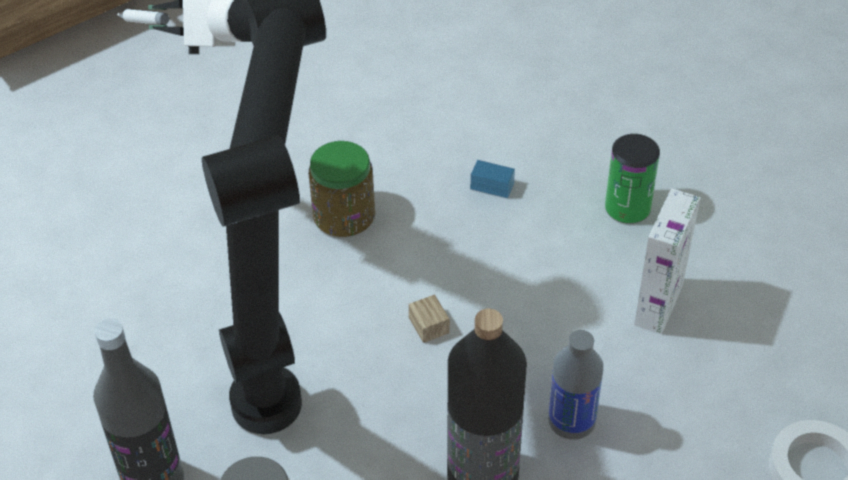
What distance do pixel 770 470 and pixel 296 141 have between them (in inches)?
33.45

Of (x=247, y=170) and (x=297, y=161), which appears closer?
(x=247, y=170)

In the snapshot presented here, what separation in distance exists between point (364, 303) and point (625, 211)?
39.2 centimetres

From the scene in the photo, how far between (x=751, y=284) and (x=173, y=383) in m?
0.790

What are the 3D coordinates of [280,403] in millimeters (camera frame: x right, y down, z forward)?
(-180, 205, 1748)

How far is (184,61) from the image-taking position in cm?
222.8

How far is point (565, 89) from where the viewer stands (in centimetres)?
217.4

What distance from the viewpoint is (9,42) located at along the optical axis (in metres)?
2.214

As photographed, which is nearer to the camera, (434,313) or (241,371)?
(241,371)

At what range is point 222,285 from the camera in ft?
6.303

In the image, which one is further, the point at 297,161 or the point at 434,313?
the point at 297,161

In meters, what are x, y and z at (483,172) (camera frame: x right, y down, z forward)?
(0.086, -0.097, 2.010)

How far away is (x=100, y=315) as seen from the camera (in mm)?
1889

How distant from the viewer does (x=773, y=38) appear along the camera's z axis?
2247 millimetres

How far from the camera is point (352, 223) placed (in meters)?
1.952

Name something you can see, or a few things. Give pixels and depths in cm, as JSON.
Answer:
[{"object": "can", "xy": [632, 178], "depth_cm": 191.3}, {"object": "bottle", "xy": [485, 402], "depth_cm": 152.2}]

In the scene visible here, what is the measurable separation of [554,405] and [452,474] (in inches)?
6.12

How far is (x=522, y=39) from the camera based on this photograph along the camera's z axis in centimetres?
225.3
